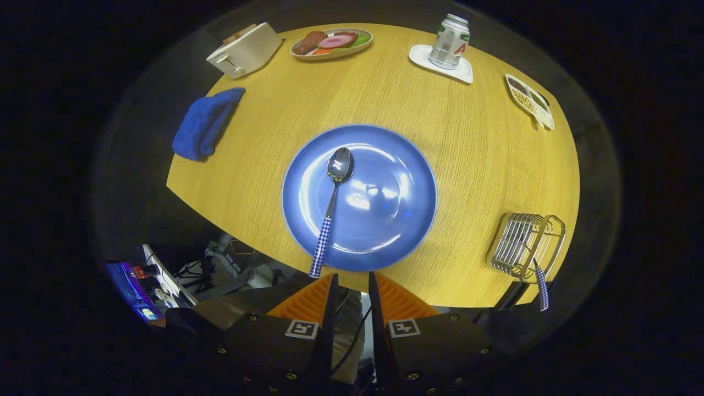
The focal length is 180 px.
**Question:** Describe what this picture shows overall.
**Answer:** A fisheye view looks down on a light wooden table with a large round dish in the middle and a spoon resting across it. Around it are a white bin, a blue cloth, a can on a small white tray, dishes of food or food-like items and a wire rack. Two orange and black gripper fingers reach in from the bottom edge.

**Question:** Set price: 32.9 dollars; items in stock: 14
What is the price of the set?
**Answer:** The set costs 32.9 dollars.

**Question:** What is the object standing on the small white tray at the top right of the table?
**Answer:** A drink can

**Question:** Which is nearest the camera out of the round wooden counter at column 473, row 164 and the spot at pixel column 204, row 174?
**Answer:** It looks like the round wooden counter at column 473, row 164 is nearer.

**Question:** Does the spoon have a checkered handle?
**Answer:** Yes, the spoon's handle has a blue and white checkered pattern.

